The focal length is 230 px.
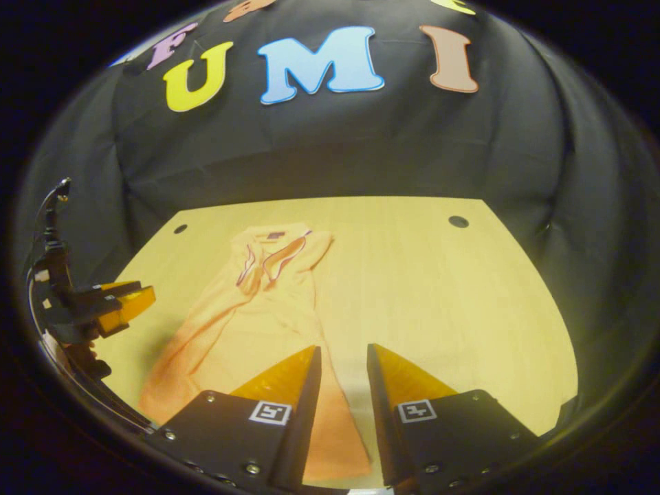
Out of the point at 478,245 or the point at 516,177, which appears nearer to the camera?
the point at 478,245

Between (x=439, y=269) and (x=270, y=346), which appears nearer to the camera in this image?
(x=270, y=346)

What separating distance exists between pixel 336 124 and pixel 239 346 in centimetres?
62.0

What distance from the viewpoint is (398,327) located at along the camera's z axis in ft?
0.937

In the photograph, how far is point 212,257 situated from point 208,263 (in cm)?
2.5

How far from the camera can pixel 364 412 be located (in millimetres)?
187

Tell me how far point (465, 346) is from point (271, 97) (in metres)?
0.789

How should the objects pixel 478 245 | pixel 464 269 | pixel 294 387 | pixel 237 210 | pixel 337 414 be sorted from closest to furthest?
pixel 294 387 → pixel 337 414 → pixel 464 269 → pixel 478 245 → pixel 237 210

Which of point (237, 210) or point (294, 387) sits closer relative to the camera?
point (294, 387)

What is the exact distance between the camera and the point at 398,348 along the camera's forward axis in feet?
0.842

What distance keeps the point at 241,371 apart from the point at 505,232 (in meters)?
0.647

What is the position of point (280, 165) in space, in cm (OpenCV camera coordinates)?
(-15.6, -28.7, 62.5)

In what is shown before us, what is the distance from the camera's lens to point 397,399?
7.4 cm

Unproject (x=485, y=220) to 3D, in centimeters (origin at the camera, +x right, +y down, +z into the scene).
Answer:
(41.9, -8.8, 48.8)

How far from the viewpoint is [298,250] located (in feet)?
1.431

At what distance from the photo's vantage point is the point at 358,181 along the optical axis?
2.059ft

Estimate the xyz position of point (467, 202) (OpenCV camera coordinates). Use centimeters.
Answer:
(42.9, -16.5, 58.1)

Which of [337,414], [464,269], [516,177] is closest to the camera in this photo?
[337,414]

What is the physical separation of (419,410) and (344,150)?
64.1cm

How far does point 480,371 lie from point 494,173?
612 mm

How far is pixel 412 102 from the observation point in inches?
17.15

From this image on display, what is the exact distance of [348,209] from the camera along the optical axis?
60.6 cm

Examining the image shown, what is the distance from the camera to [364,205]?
0.616m
